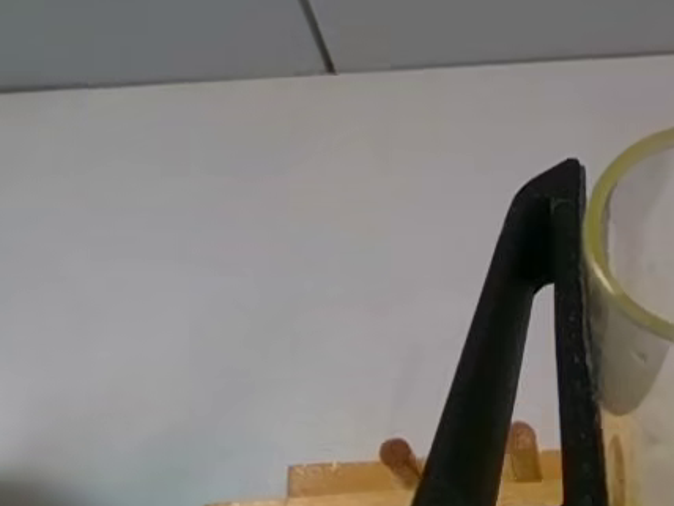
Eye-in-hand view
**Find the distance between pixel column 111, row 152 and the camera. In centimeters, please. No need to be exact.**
roughly 41cm

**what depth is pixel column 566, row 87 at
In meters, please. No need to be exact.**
roughly 0.38m

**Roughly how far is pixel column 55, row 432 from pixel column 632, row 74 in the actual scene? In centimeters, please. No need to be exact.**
roughly 24cm

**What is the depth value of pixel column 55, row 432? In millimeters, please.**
roughly 362mm

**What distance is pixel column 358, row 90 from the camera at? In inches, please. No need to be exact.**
roughly 16in

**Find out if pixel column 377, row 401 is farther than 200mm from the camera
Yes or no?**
yes

